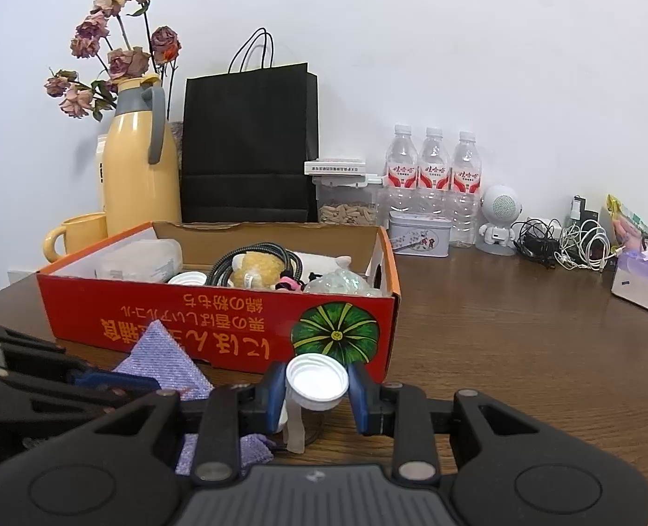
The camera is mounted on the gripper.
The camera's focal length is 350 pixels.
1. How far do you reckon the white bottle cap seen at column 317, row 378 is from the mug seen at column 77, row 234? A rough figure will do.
57 cm
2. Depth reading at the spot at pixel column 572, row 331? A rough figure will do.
31 cm
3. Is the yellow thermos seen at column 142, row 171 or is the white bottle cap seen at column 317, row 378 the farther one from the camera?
The yellow thermos
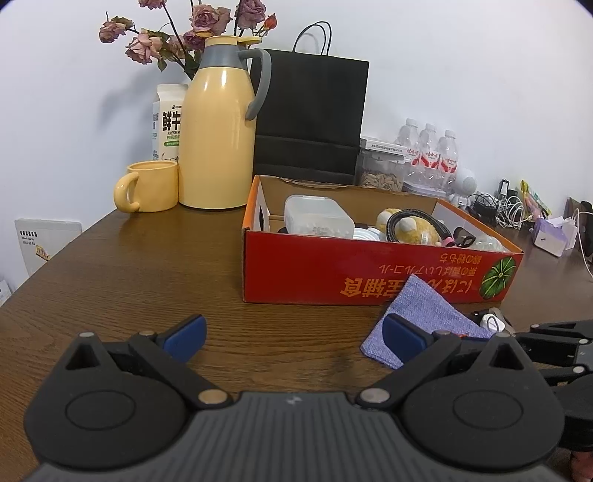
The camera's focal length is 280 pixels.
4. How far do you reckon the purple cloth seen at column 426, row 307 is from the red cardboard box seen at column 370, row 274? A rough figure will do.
6 cm
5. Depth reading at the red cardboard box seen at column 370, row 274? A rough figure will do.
24 cm
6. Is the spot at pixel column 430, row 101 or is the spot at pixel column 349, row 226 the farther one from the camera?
The spot at pixel column 430, row 101
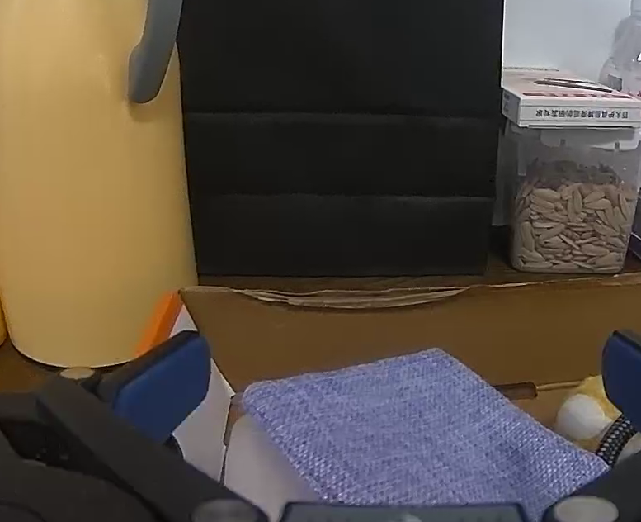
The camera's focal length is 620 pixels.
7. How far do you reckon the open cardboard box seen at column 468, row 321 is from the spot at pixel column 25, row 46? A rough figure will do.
28 cm
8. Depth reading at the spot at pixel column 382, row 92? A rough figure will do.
44 cm
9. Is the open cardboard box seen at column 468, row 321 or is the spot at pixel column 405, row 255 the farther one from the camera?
The spot at pixel column 405, row 255
